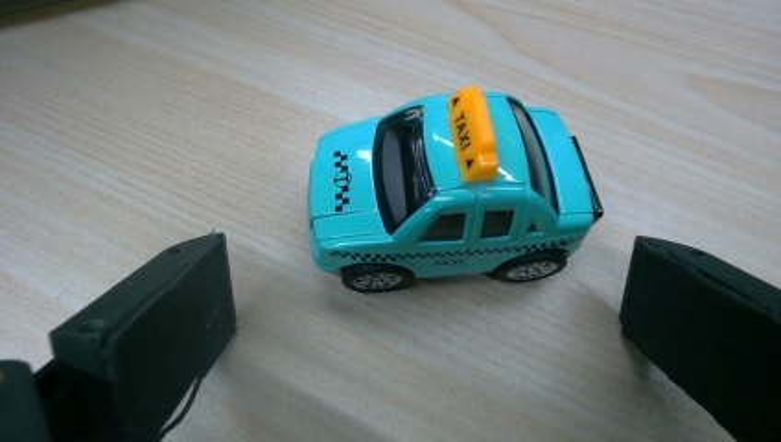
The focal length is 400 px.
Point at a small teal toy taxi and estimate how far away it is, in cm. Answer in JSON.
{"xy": [452, 188], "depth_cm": 7.7}
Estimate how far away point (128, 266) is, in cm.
10.4
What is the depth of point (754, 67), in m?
0.14
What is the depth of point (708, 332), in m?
0.07
